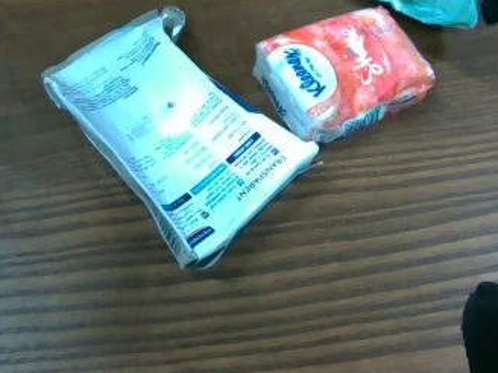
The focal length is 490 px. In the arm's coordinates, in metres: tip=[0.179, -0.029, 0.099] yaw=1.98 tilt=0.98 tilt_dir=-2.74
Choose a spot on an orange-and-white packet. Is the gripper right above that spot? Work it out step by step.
Orange-and-white packet: at (343, 73)
Where the gripper would land: (209, 367)
Gap right in the picture ≈ 0.061 m
Gap up in the picture ≈ 0.122 m
Picture right, in the arm's axes = (cos(yaw), sin(yaw)) = (cos(1.98), sin(1.98)) = (-0.398, 0.917)
Picture up, in the arm's axes = (-sin(yaw), cos(yaw)) = (-0.917, -0.398)
Move = gap right × picture right + gap up × picture up = 0.061 × (-0.398, 0.917) + 0.122 × (-0.917, -0.398) = (-0.136, 0.007) m
Goal = tip + move = (0.179, -0.029) + (-0.136, 0.007) = (0.043, -0.022) m
Length of the move = √((-0.136)² + 0.007²) = 0.136 m
Lined up (within 0.02 m)? 0.136 ≥ 0.02, so no
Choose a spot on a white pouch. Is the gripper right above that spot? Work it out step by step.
White pouch: at (205, 158)
Where the gripper would land: (209, 367)
Gap right in the picture ≈ -0.003 m
Gap up in the picture ≈ 0.080 m
Picture right, in the arm's axes = (cos(yaw), sin(yaw)) = (cos(1.98), sin(1.98)) = (-0.398, 0.917)
Picture up, in the arm's axes = (-sin(yaw), cos(yaw)) = (-0.917, -0.398)
Move = gap right × picture right + gap up × picture up = -0.003 × (-0.398, 0.917) + 0.080 × (-0.917, -0.398) = (-0.072, -0.035) m
Goal = tip + move = (0.179, -0.029) + (-0.072, -0.035) = (0.107, -0.064) m
Length of the move = √((-0.072)² + (-0.035)²) = 0.080 m
Lined up (within 0.02 m)? 0.080 ≥ 0.02, so no
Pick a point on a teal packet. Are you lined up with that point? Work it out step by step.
Teal packet: at (442, 5)
Where the gripper would land: (209, 367)
Gap right in the picture ≈ 0.126 m
Gap up in the picture ≈ 0.180 m
Picture right, in the arm's axes = (cos(yaw), sin(yaw)) = (cos(1.98), sin(1.98)) = (-0.398, 0.917)
Picture up, in the arm's axes = (-sin(yaw), cos(yaw)) = (-0.917, -0.398)
Move = gap right × picture right + gap up × picture up = 0.126 × (-0.398, 0.917) + 0.180 × (-0.917, -0.398) = (-0.215, 0.044) m
Goal = tip + move = (0.179, -0.029) + (-0.215, 0.044) = (-0.036, 0.015) m
Length of the move = √((-0.215)² + 0.044²) = 0.219 m
Lined up (within 0.02 m)? 0.219 ≥ 0.02, so no
